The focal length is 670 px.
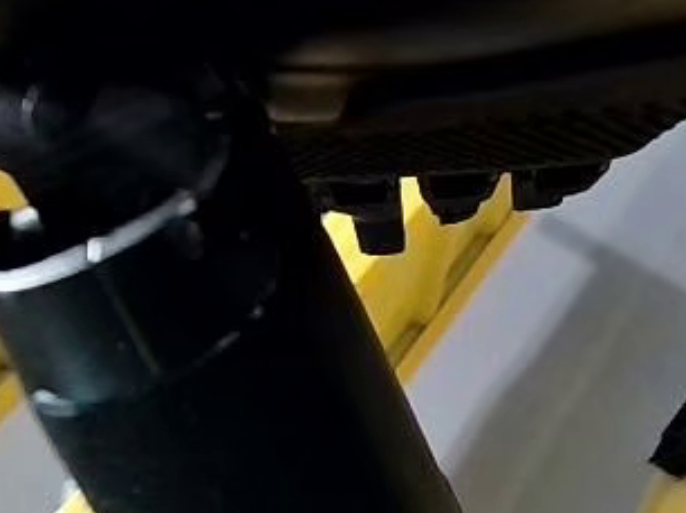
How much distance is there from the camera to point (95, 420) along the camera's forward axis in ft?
0.203

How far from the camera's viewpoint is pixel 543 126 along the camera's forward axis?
70 mm

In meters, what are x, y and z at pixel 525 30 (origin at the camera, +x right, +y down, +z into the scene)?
(0.014, -0.017, 0.054)

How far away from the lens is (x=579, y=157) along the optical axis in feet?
0.258

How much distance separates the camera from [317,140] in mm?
67

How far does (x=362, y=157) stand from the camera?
0.243 ft

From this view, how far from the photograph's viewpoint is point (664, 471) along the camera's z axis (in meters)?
0.762

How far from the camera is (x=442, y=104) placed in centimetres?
6.1

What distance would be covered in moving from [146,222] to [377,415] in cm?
3.0

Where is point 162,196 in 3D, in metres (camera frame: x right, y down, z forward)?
(-0.015, -0.005, 0.057)

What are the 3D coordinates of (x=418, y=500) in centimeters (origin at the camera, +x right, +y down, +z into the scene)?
(0.8, 2.7, 7.1)

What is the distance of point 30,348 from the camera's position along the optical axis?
61 mm

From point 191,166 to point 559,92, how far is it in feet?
0.104

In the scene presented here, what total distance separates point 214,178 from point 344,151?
0.019m

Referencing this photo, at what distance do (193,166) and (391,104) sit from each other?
1.8 centimetres

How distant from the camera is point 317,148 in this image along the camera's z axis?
7.1cm
